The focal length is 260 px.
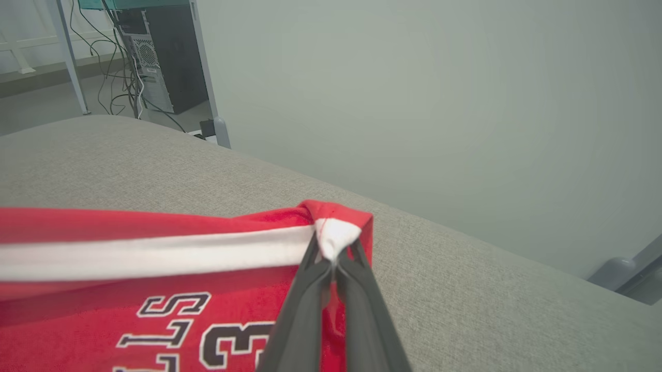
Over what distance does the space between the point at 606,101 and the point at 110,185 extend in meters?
0.625

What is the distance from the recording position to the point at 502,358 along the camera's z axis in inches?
5.70

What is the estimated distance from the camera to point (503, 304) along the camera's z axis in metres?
0.176

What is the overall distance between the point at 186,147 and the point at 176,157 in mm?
32

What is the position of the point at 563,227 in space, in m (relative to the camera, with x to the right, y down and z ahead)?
(0.414, 0.035, 0.441)

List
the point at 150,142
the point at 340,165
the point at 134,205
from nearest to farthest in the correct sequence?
the point at 134,205 → the point at 150,142 → the point at 340,165

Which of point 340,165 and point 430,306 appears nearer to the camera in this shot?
point 430,306

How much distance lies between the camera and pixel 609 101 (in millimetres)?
323

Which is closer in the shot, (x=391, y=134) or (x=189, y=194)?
(x=189, y=194)

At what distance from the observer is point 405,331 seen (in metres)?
0.155

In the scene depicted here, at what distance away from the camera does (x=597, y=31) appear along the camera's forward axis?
11.37 inches

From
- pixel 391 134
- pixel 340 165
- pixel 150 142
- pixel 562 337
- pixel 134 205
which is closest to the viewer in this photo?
pixel 562 337

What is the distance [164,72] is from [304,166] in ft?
2.557

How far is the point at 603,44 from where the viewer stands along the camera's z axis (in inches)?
11.48

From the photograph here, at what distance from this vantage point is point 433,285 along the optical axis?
0.601 ft

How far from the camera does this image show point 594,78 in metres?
0.308

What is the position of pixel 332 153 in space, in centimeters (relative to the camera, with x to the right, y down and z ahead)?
(0.4, -12.7, 59.7)

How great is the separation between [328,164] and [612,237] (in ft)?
1.805

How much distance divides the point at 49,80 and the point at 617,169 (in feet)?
7.034

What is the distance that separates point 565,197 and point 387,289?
43.1 cm

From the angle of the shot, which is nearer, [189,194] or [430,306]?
[430,306]

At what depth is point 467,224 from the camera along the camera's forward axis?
53.0 cm

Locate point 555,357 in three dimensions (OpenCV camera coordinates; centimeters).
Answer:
(13.5, 9.1, 14.6)
